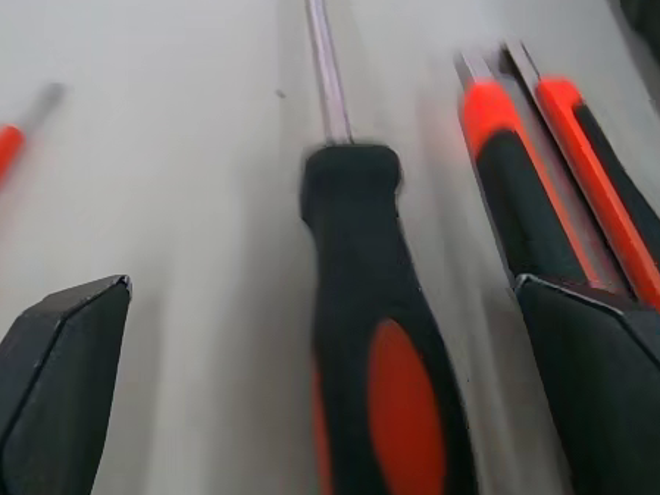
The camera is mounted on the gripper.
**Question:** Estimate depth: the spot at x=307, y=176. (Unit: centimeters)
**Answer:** Roughly 13.0 cm.

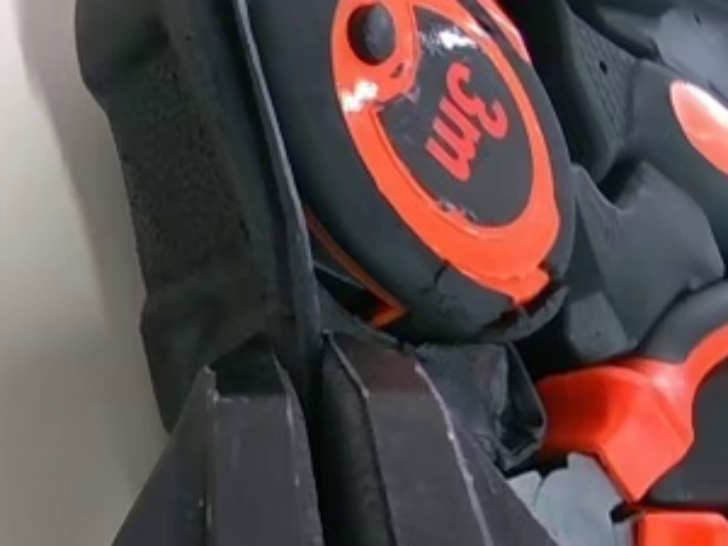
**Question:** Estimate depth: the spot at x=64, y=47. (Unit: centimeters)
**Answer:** Roughly 13.1 cm.

